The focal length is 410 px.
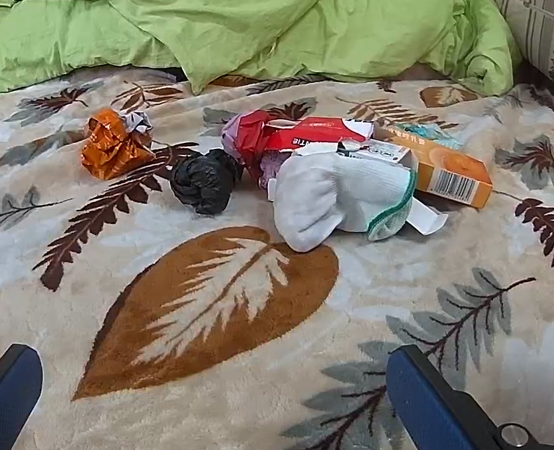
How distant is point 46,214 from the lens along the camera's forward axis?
293 mm

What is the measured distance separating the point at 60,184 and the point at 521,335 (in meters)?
0.383

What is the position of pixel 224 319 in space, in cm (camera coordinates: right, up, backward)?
(-2.8, -5.2, -21.7)

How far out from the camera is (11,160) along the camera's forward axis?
371 millimetres

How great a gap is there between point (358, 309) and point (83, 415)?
15.7 centimetres

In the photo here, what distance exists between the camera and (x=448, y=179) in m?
0.317

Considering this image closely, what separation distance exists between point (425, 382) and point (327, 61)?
671 millimetres

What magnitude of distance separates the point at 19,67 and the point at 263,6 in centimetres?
45.0

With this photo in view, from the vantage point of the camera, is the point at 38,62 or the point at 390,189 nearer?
the point at 390,189

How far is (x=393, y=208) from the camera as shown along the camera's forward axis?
262mm

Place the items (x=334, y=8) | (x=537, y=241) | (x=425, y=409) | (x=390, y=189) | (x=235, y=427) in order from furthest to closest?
(x=334, y=8)
(x=537, y=241)
(x=390, y=189)
(x=235, y=427)
(x=425, y=409)

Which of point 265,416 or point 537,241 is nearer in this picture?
point 265,416

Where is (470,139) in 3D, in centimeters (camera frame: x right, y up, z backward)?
(23.8, 10.2, -44.9)

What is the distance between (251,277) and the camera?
249 millimetres

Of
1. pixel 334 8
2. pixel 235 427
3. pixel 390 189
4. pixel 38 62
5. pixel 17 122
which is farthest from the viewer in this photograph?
pixel 334 8

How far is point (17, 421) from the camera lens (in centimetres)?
7.9

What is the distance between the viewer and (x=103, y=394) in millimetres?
170

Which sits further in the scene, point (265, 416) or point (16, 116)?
point (16, 116)

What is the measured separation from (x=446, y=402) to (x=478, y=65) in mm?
747

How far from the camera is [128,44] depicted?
0.578 metres

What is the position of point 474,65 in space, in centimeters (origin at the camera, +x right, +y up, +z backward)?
(38.6, 29.7, -66.9)

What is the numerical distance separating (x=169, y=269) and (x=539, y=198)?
36.1 cm

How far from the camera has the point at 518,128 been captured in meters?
0.531
